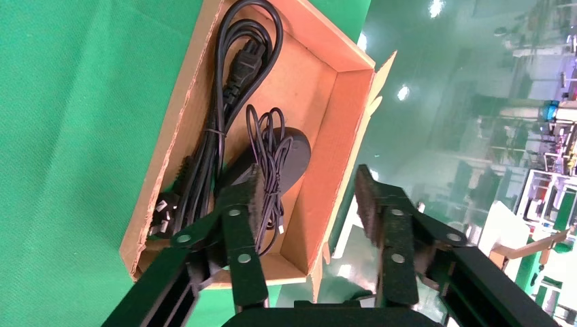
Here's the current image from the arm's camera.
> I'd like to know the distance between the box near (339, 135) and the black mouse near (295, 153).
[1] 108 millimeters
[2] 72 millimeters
[2] 72 millimeters
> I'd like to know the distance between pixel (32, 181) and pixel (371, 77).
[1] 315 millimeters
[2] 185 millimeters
[1] 315 millimeters
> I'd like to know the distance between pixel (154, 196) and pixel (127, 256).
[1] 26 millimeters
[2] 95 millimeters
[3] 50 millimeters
[3] 50 millimeters
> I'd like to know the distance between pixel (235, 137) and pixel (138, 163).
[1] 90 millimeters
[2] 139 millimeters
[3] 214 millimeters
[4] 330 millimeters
[1] 90 millimeters
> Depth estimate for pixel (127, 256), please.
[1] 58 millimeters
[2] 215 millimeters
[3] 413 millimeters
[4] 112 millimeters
[2] 215 millimeters
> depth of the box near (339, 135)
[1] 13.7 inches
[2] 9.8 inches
[1] 13.7 inches
